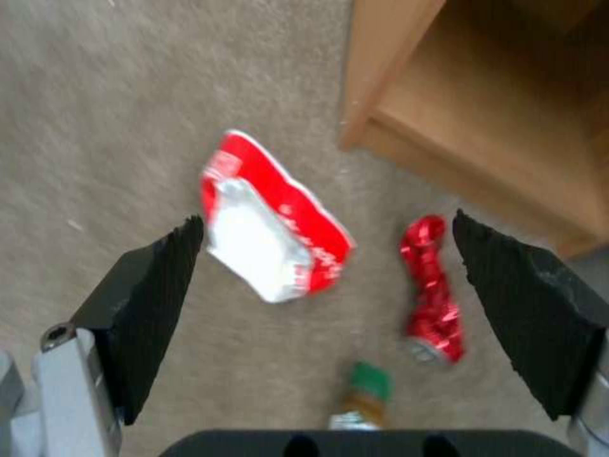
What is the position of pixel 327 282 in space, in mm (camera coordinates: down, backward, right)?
(41, -318, 22)

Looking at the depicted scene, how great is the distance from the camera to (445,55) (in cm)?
41.8

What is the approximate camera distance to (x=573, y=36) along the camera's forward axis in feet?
1.741

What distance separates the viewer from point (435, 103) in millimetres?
391

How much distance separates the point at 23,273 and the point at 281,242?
0.731 feet

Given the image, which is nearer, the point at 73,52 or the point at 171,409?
the point at 171,409

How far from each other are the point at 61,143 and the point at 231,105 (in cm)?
17.5

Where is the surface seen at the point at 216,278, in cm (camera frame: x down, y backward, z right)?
(3.7, -31.1, -9.0)

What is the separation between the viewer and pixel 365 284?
1.188 ft

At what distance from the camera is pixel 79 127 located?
308mm

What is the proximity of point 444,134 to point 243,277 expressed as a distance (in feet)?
0.908

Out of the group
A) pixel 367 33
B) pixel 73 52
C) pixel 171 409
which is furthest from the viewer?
pixel 367 33

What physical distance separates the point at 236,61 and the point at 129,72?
0.125 m

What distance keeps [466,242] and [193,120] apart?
32.0 centimetres

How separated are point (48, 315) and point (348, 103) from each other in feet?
1.184

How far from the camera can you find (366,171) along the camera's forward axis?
417 mm

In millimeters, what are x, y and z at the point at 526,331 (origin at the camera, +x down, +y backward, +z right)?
(22, -90, 64)

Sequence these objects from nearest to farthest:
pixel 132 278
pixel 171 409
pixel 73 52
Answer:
1. pixel 132 278
2. pixel 171 409
3. pixel 73 52

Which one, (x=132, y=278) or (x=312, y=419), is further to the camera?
(x=312, y=419)

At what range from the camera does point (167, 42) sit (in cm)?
36.6

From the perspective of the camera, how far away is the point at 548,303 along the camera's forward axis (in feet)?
0.271

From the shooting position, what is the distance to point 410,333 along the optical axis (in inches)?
13.59

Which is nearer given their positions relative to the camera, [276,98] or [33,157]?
[33,157]
